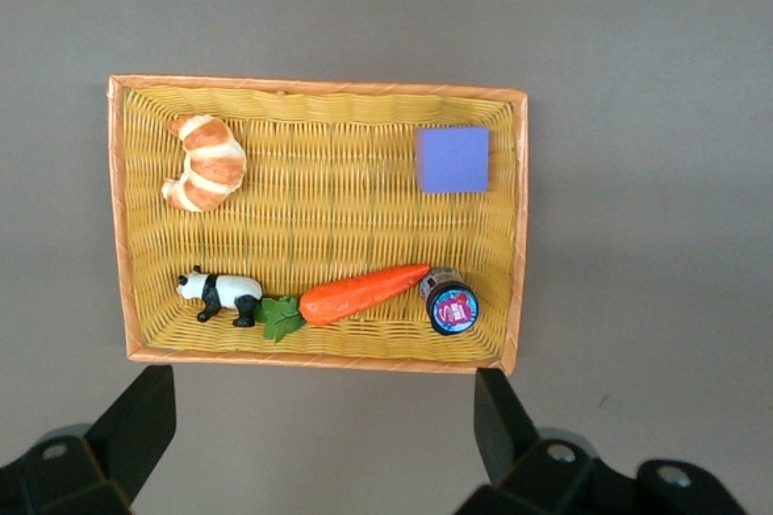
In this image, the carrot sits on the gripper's right.
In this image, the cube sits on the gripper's right.
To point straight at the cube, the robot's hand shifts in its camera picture up.
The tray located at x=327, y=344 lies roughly three hundred seventy-eight millimetres from the fingertips.
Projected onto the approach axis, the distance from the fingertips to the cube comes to three hundred twenty-two millimetres.
